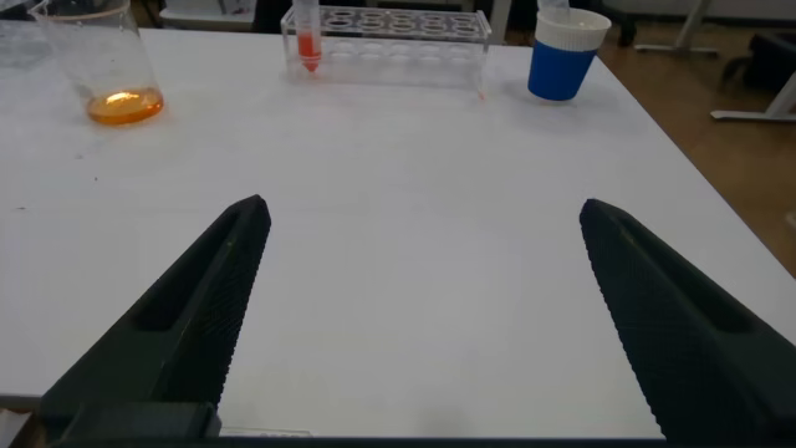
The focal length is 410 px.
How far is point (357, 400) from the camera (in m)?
0.225
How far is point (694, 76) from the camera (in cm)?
238.8
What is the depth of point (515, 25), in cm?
289.4
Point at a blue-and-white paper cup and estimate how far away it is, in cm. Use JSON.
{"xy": [570, 37], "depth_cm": 42.4}
